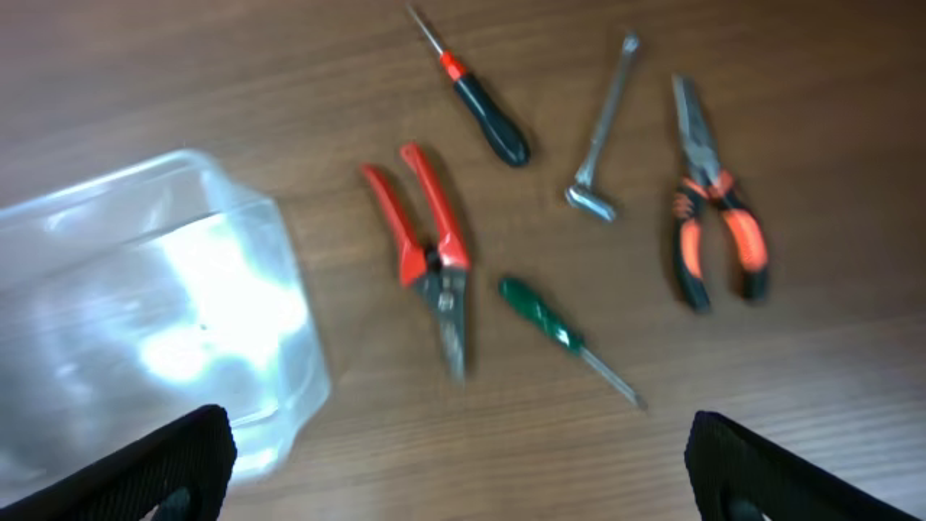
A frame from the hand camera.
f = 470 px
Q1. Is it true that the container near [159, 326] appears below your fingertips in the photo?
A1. No.

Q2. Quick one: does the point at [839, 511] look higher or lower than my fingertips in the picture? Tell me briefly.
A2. In the picture, the point at [839, 511] appears lower than the fingertips.

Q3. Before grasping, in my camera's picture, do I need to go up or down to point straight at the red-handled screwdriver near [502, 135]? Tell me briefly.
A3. Move the hand up.

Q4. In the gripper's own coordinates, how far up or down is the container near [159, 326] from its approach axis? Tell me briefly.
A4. Go 12.6cm down.

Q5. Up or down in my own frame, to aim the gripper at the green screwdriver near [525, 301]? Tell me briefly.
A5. You'd move down.

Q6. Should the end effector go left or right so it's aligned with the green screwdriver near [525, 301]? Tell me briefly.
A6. Going by the photo, right.

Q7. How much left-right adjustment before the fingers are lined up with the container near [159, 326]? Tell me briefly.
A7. 23.4cm to the left, more or less.

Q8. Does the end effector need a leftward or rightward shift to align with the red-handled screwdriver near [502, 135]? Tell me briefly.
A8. Easy: right.

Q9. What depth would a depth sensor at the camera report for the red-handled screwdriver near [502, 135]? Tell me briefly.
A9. Approximately 32.6cm.

